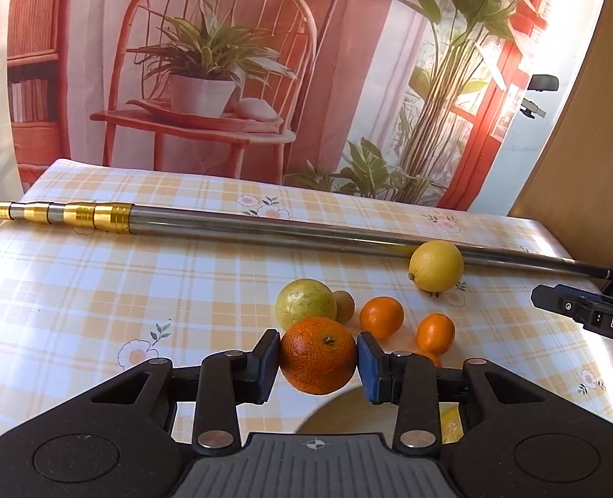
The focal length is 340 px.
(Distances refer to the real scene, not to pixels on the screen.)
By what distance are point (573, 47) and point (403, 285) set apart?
0.830 m

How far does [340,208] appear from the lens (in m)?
0.454

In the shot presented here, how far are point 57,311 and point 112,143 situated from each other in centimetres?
58.9

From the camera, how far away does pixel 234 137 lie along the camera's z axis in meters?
0.703

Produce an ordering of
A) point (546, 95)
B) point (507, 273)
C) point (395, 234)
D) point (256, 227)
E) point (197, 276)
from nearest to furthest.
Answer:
point (197, 276) → point (256, 227) → point (395, 234) → point (507, 273) → point (546, 95)

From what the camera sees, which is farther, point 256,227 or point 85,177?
point 85,177

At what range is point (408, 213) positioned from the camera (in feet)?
1.615

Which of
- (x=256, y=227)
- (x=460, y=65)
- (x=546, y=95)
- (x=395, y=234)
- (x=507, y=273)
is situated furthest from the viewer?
(x=546, y=95)

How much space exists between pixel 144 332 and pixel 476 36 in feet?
2.581

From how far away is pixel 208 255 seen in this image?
0.320 metres

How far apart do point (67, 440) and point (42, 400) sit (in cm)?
18.9

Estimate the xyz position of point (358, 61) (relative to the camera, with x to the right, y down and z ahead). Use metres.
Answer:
(0.103, -0.382, 0.617)

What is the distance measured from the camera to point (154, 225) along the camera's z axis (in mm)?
311

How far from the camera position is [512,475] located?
0.139 ft

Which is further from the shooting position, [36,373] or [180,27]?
[180,27]

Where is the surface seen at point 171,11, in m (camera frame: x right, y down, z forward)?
(-0.265, -0.460, 0.507)

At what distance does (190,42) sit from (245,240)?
1.589ft

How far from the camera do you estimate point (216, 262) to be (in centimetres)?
31.6

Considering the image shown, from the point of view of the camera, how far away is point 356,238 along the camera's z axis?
36.1 centimetres

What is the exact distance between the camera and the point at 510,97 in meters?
0.654

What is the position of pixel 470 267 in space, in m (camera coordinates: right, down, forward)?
(0.214, 0.024, 0.411)

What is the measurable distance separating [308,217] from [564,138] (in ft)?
1.949
